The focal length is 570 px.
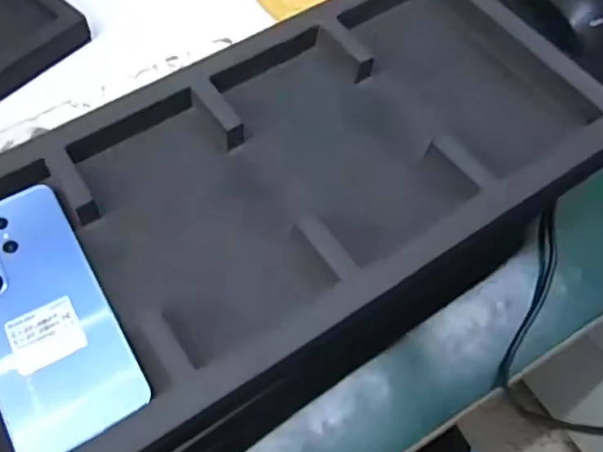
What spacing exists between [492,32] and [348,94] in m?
0.135

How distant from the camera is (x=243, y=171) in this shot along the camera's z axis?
396 mm

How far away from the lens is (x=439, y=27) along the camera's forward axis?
1.593 ft

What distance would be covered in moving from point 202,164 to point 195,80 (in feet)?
0.206

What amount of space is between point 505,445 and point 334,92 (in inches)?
37.72

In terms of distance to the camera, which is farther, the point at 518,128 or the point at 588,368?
the point at 588,368

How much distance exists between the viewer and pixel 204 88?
0.408 meters

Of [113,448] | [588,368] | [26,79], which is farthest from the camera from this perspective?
[588,368]

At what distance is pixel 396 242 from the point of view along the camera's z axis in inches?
14.26

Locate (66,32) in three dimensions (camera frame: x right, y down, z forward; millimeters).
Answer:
(-232, -190, 543)

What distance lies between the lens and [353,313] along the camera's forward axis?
1.092 feet

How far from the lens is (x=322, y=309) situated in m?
0.333

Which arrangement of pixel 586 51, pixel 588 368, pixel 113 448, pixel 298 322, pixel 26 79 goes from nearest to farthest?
pixel 113 448 → pixel 298 322 → pixel 26 79 → pixel 586 51 → pixel 588 368

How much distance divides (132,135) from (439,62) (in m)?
0.248

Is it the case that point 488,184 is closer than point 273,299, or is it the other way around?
point 273,299

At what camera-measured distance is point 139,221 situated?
1.210 feet

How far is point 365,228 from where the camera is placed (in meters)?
0.371

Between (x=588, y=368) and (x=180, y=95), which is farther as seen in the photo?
(x=588, y=368)

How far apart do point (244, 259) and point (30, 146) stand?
0.164m

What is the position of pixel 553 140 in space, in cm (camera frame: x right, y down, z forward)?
(17.0, -5.8, 41.5)

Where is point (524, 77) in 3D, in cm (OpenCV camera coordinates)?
(16.7, -11.2, 46.1)

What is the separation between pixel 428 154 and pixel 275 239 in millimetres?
129

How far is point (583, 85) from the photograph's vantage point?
0.454 meters
